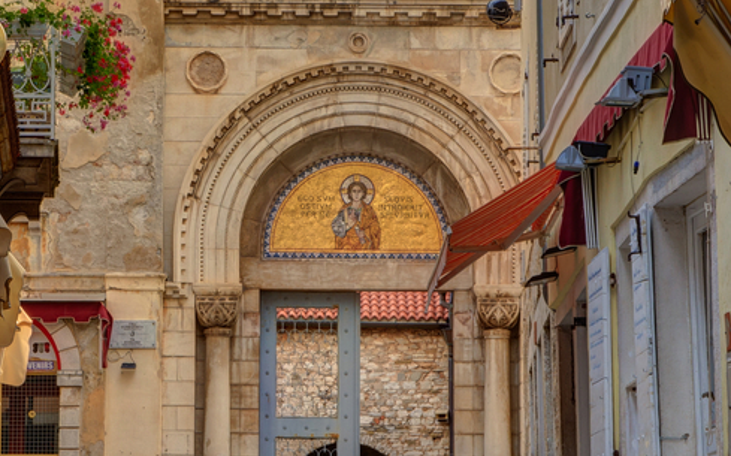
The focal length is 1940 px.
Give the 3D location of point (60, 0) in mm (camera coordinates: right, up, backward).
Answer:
(-3998, 2978, -25505)

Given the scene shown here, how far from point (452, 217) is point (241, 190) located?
297 cm

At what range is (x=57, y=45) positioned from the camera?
60.2ft

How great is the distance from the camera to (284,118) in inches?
1026

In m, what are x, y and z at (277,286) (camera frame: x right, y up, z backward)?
(-1.19, -0.78, -26.16)

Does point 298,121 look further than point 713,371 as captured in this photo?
Yes

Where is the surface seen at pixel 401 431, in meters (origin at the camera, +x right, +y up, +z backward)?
(0.52, -2.92, -27.94)

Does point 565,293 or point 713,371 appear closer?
point 713,371

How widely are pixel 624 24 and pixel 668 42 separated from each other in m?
2.62

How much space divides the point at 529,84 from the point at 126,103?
730cm

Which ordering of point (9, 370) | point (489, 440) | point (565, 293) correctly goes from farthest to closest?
point (489, 440)
point (9, 370)
point (565, 293)

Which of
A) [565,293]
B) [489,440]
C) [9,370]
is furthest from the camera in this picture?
[489,440]

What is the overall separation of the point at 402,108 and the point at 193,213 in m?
3.15

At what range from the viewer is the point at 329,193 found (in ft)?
87.2

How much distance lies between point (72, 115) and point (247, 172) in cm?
244

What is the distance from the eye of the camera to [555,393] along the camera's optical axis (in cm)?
1699

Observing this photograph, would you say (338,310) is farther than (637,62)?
Yes

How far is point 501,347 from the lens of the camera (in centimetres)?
2544

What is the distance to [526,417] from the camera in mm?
21800

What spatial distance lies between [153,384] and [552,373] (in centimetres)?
890

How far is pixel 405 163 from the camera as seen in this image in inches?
1053

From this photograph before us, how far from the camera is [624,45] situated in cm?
1269

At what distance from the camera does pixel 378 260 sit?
26.3 m
